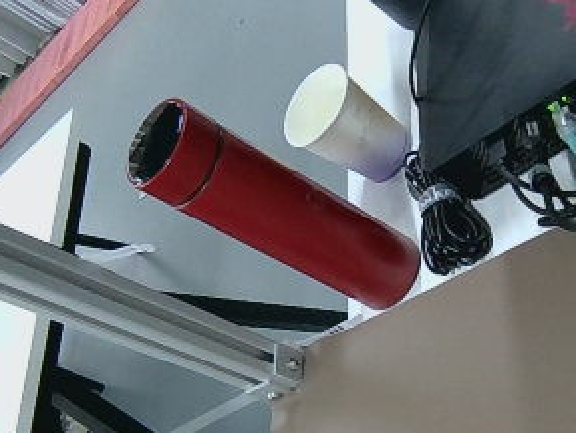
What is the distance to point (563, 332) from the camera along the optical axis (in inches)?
21.38

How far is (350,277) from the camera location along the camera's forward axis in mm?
722

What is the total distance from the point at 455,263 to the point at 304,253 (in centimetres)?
11.5

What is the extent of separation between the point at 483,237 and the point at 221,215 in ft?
0.65

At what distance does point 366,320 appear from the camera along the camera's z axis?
71.4 centimetres

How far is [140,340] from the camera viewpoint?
2.219 ft

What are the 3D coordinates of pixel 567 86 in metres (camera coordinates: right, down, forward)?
(0.175, -0.082, 0.580)

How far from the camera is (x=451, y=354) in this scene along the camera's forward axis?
618mm

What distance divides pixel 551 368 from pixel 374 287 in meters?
0.22

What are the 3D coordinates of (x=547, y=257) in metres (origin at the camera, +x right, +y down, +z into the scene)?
(0.166, 0.025, 0.580)

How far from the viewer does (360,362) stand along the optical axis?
69.9 cm

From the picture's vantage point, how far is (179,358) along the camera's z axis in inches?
27.39

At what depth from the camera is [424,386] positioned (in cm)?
62.7

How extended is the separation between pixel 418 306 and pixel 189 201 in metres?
0.18

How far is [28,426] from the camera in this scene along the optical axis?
1.33 m

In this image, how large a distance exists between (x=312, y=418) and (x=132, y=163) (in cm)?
23.4

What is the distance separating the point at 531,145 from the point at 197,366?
296 mm

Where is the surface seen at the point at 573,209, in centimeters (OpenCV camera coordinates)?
(18.2, -0.5, 58.0)
